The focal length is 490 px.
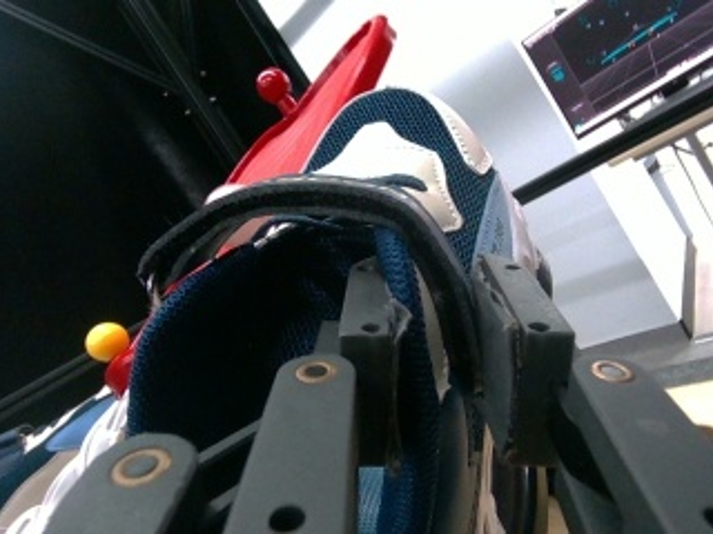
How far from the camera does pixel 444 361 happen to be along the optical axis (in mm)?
98

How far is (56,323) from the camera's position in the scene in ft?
3.914

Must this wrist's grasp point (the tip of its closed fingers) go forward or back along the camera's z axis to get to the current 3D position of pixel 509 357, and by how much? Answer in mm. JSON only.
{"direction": "back", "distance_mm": 34}

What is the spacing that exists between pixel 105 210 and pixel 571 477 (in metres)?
1.501

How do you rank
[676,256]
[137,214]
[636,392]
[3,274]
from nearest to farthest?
1. [636,392]
2. [3,274]
3. [137,214]
4. [676,256]

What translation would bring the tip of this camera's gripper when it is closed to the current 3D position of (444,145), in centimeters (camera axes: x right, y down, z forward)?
(1.2, -4.7, 4.9)

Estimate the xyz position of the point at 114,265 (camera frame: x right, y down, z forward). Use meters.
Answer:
(-0.639, -0.003, 1.334)

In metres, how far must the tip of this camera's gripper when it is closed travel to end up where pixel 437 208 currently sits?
0.037

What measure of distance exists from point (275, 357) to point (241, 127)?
168.3cm

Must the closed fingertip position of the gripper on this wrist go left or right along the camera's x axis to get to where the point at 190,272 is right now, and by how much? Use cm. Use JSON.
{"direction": "left", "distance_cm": 5.4}

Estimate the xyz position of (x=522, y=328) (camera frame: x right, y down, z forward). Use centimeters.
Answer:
(2.7, 1.0, 7.6)

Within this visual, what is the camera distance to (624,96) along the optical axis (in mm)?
1423

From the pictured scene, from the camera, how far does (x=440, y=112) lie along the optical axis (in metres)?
0.164

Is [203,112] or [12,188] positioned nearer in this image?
[12,188]

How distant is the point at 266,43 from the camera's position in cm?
165.1

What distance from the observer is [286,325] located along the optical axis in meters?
0.143

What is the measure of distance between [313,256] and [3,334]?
125.5cm

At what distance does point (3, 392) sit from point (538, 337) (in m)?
1.283

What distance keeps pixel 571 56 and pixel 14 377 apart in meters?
1.695

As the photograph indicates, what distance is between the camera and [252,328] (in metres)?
0.138

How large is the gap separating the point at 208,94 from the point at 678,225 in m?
2.065

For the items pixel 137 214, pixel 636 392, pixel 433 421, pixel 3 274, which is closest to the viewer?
pixel 636 392

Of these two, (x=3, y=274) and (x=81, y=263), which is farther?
(x=81, y=263)

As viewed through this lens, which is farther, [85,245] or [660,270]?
[660,270]

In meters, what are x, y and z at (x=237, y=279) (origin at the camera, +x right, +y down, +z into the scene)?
(-0.029, 0.003, 0.121)

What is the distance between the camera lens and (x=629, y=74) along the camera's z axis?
4.582 ft

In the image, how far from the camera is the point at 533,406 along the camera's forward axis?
7.7 cm
